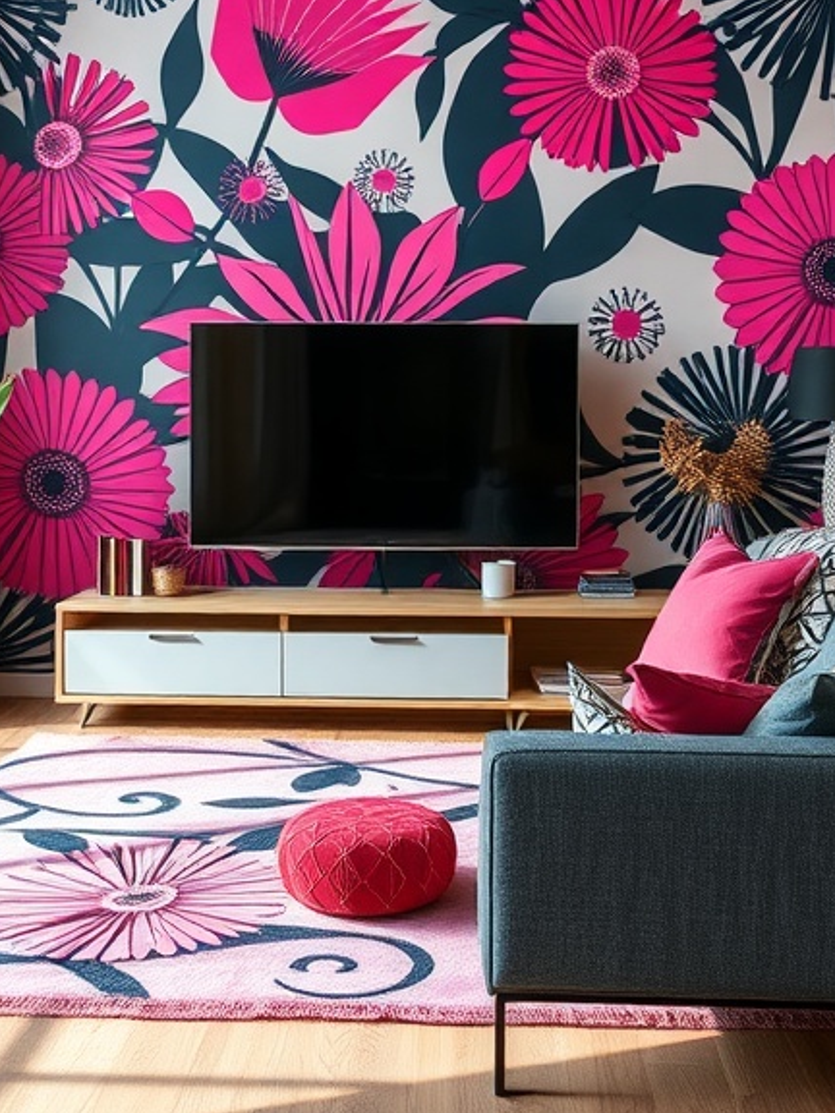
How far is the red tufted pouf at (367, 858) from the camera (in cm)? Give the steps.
Opposite edges: (276, 858), (456, 858)
Actual size ≈ 33.5 cm
Size in the image = 456 - 276 = 180 px
Focal length ≈ 1600 px
Distance from the camera = focal length * actual size / size in the image = 1600 * 33.5 / 180 = 297.8 cm
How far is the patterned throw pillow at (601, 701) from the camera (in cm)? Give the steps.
Opposite edges: (571, 726), (645, 726)
Actual size ≈ 12.3 cm
Size in the image = 645 - 571 = 74 px
Distance from the camera = focal length * actual size / size in the image = 1600 * 12.3 / 74 = 265.9 cm
